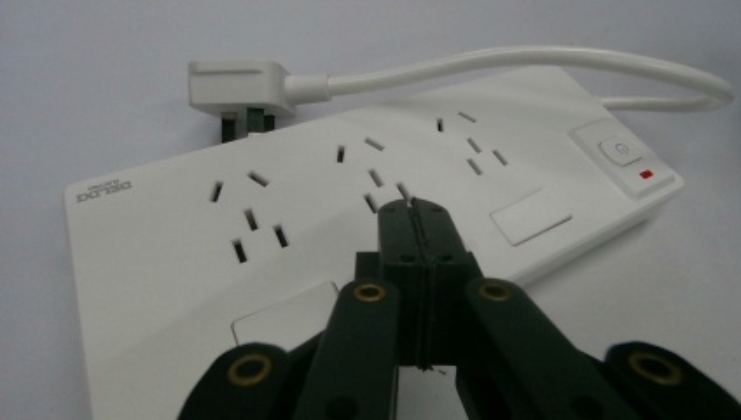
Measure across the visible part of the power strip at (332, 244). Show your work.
True size ≈ 20.8 cm
Endpoints: (81, 312), (657, 158)
Apparent size = √((657 - 81)² + (312 - 158)²) = 596 px
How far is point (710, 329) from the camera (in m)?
0.15
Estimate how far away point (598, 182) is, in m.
0.15
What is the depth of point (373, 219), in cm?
12.3
